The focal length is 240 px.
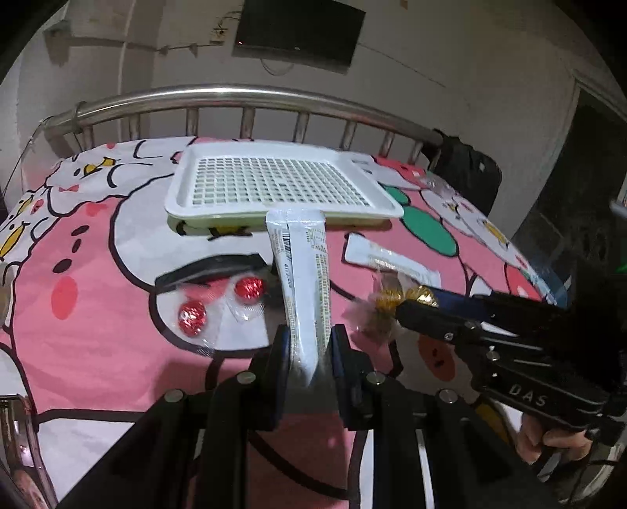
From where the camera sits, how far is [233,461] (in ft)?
0.14

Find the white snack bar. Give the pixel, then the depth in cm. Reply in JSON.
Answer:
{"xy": [304, 274], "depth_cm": 13.6}

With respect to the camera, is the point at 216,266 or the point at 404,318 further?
the point at 216,266

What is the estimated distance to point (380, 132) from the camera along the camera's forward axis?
1576 millimetres

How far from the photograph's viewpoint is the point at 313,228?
0.16 meters

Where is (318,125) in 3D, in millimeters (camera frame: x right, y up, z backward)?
(63, 997, -1450)

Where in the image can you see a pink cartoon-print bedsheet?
[98, 313]

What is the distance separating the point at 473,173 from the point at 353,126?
1.906 feet

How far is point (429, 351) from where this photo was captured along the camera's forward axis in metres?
0.21

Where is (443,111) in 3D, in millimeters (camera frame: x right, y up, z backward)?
(1185, 1415, -1552)

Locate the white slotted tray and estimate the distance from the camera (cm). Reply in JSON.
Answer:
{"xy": [282, 184], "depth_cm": 35.1}

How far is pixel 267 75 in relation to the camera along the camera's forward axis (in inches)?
44.10

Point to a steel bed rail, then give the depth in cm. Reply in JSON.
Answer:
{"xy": [243, 98], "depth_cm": 42.5}

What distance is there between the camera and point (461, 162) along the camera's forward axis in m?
0.72

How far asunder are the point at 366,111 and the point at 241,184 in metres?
0.45

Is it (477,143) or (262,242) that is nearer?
(262,242)

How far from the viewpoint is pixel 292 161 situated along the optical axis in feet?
1.42

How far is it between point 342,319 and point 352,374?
13.2cm

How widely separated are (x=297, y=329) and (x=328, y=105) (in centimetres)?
58.6

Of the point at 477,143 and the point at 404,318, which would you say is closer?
the point at 404,318

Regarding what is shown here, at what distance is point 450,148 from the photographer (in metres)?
0.69
